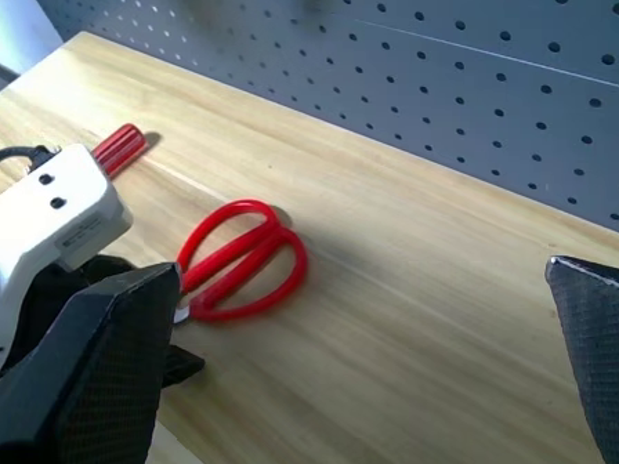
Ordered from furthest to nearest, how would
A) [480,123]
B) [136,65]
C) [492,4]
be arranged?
[136,65] > [480,123] > [492,4]

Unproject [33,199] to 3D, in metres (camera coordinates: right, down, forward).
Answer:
(-0.122, -0.014, 0.238)

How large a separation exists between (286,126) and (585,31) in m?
0.244

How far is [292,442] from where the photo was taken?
0.974ft

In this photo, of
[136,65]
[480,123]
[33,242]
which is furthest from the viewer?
[136,65]

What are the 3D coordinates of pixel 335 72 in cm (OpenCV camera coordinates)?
(1.8, -11.6, 39.3)

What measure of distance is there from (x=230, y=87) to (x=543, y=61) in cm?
29.2

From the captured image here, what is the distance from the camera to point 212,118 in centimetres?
47.5

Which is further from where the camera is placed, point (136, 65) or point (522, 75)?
point (136, 65)

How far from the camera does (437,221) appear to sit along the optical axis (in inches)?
14.06

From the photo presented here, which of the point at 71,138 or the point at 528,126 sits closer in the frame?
the point at 528,126

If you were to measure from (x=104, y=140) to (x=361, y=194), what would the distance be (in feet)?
0.839

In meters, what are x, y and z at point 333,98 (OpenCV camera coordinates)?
(0.018, -0.102, 0.415)

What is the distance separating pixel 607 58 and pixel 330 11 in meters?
0.176

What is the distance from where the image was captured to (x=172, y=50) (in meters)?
0.539

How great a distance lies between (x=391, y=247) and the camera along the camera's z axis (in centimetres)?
35.4

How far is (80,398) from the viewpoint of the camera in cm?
6.3

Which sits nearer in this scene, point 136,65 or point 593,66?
point 593,66

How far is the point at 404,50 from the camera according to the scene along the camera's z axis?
0.334 m

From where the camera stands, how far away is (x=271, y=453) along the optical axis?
0.971 feet

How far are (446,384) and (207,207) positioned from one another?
220 millimetres

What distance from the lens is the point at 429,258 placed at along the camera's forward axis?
1.122 ft

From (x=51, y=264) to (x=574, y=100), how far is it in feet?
0.895
